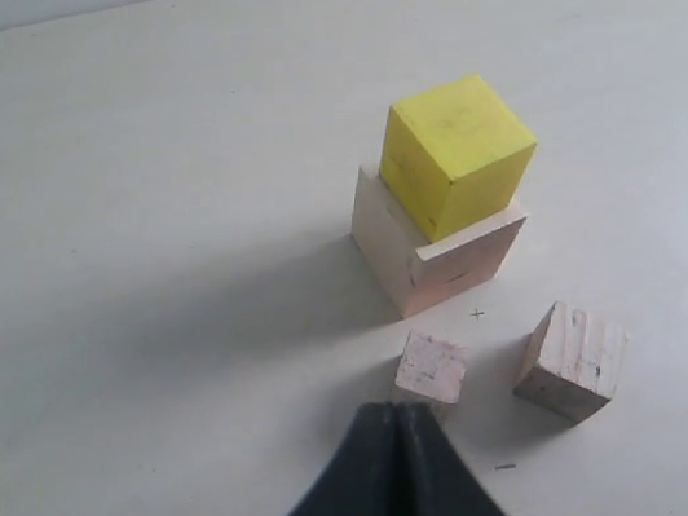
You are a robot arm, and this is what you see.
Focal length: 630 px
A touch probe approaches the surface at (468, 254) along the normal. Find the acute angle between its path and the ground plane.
1°
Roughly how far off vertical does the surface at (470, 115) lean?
89°
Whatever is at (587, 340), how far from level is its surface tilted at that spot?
3°
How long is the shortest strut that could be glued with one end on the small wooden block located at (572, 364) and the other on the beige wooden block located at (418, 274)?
1.9 in
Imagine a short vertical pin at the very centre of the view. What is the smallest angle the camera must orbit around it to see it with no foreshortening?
59°
